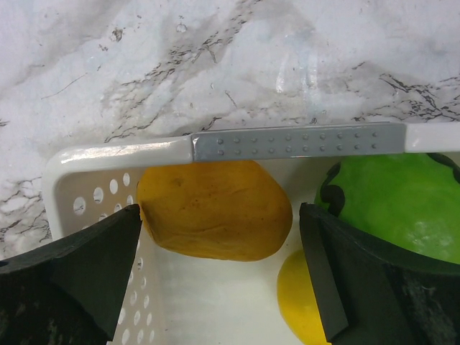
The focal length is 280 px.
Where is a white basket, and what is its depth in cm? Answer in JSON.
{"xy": [184, 300], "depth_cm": 21.9}
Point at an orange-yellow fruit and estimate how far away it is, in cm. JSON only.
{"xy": [219, 210], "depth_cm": 13.7}
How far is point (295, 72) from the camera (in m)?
0.178
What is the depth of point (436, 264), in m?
0.068
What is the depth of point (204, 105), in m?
0.186
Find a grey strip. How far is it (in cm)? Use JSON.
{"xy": [379, 138], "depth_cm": 10.3}
